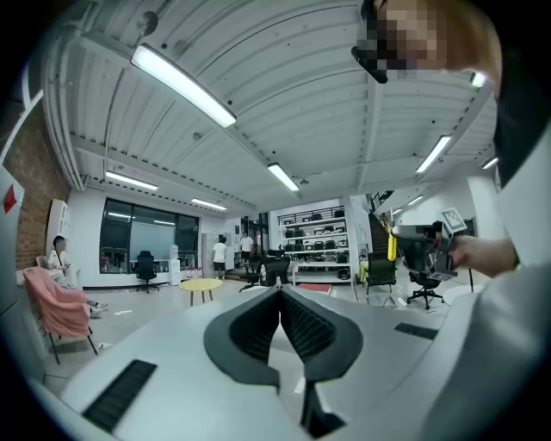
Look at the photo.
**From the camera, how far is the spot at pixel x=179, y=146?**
From where the picture was taken, the spot at pixel x=179, y=146 is about 1.777 m away.

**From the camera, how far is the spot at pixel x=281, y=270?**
From where the picture was taken, the spot at pixel x=281, y=270 is about 2.388 m away.

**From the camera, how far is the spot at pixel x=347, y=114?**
From where the picture was taken, the spot at pixel x=347, y=114 is about 1.404 m away.

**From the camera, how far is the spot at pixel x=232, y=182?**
From where the picture was taken, the spot at pixel x=232, y=182 is about 3.260 m away.

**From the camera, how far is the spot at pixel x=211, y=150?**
From where the picture was taken, the spot at pixel x=211, y=150 is about 2.035 m away.

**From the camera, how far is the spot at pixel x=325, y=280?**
From where the picture was taken, the spot at pixel x=325, y=280 is about 3.309 m away.

